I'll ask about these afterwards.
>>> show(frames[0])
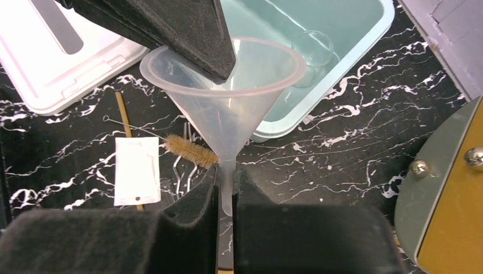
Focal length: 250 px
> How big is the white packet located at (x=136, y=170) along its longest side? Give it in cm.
9.5
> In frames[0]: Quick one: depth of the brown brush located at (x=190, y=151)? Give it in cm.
34.8
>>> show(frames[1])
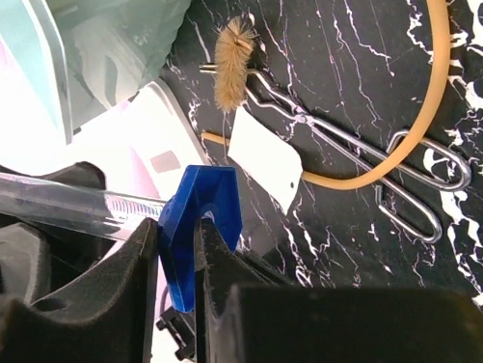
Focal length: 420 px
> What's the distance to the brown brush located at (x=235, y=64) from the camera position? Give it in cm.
32.4
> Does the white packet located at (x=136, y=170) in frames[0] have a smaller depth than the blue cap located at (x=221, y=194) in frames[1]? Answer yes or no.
no
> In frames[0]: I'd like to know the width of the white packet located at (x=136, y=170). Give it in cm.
5.8
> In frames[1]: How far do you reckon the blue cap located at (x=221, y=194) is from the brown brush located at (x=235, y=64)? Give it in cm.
19.2
